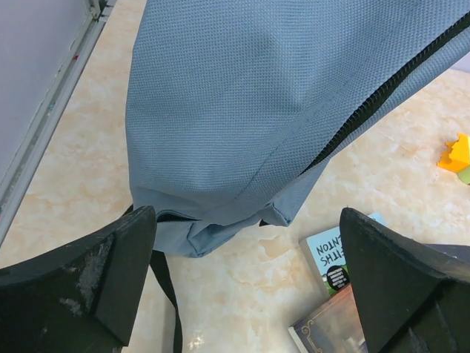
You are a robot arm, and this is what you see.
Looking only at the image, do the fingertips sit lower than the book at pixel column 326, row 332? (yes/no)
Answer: No
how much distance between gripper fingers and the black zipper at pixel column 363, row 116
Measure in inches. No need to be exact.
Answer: About 3 inches
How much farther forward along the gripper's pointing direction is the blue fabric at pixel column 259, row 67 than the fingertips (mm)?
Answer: About 37 millimetres
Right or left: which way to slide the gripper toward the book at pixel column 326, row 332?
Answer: Right
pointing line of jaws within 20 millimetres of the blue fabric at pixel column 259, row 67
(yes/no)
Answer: No
